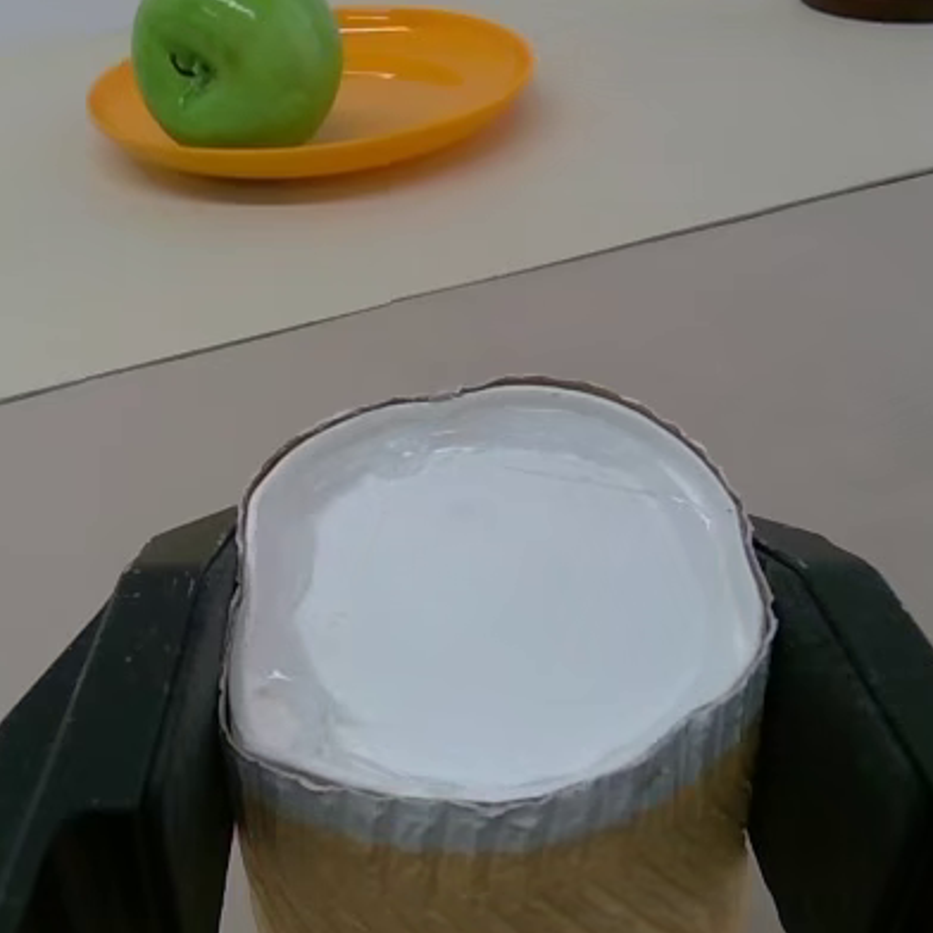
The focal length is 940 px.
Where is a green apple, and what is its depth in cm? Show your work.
Position in the image: (234, 44)
Endpoints: (132, 45), (341, 45)
Size in pixels = 341 - 132 = 209 px
Real size ≈ 7.5 cm
Distance from the camera = focal length * real size / size in pixels = 940 * 7.5 / 209 = 33.7 cm
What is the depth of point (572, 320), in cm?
26.5
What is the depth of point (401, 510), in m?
0.091
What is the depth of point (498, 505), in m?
0.091
